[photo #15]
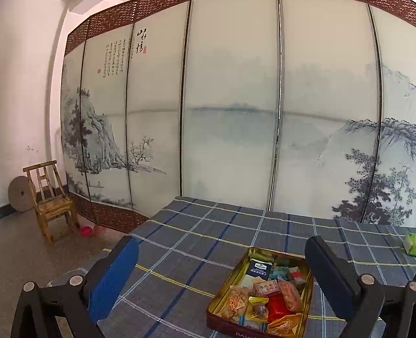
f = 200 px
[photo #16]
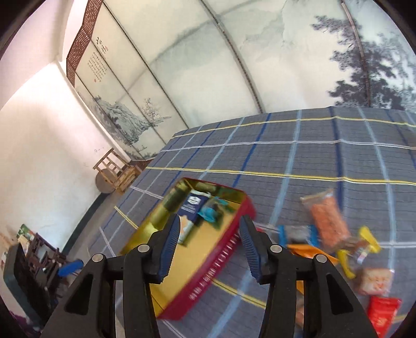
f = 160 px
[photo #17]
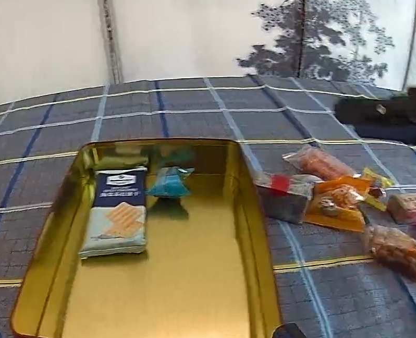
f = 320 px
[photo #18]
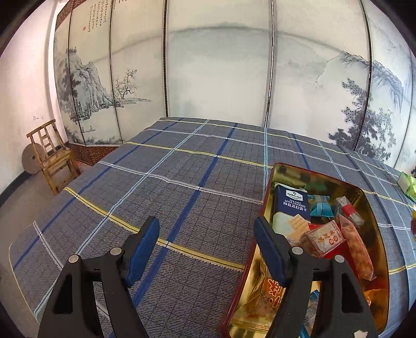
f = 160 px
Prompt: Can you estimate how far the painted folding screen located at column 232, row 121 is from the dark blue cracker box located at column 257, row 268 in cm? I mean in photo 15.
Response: Roughly 68.4 cm.

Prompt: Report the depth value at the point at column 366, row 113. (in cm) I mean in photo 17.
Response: Roughly 19.6 cm.

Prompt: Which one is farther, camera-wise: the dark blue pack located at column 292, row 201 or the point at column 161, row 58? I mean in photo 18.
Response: Probably the point at column 161, row 58.

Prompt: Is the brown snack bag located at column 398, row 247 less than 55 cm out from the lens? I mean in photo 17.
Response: yes

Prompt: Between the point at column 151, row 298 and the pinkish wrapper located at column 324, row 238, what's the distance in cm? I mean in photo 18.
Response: Around 18.3 cm, point to point.

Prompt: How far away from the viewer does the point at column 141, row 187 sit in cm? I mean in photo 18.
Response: It's roughly 25.0 cm from the lens.

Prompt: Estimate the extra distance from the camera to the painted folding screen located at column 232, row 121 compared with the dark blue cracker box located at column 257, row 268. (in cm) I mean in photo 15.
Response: 50.1 cm behind.

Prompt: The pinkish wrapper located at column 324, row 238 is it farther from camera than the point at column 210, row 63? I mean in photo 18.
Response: no

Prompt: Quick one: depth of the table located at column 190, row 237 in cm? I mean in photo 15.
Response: About 58.9 cm from the camera.

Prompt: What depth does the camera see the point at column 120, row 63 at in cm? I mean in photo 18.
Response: 70.1 cm from the camera.

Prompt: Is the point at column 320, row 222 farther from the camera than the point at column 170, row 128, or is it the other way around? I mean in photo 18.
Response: I'd go with the point at column 170, row 128.

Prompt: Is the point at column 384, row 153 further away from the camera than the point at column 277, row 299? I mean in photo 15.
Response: yes

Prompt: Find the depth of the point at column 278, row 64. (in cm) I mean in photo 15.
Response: The point at column 278, row 64 sits about 78.4 cm away.

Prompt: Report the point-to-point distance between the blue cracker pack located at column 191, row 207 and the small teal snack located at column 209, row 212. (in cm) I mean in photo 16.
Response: Straight line: 5.4 cm.

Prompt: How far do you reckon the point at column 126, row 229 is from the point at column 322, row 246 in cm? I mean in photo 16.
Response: About 46.3 cm.

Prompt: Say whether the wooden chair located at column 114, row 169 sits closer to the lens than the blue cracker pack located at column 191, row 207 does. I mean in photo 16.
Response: no

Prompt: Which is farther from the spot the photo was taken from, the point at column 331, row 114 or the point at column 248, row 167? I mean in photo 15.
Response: The point at column 248, row 167, I'd say.

